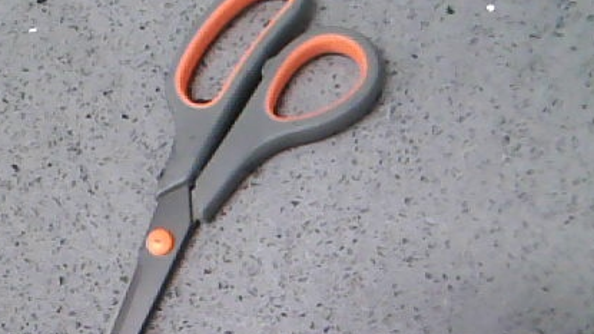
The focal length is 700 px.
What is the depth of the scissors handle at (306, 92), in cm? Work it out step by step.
Real size ≈ 7.5 cm
Opposite edges: (210, 157), (374, 47)
Size in pixels = √((374 - 210)² + (157 - 47)²) = 197 px
Depth = focal length · real size / size in pixels = 700 · 7.5 / 197 = 26.6 cm
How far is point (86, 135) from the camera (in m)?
0.290
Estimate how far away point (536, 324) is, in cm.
23.4
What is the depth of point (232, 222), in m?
0.266
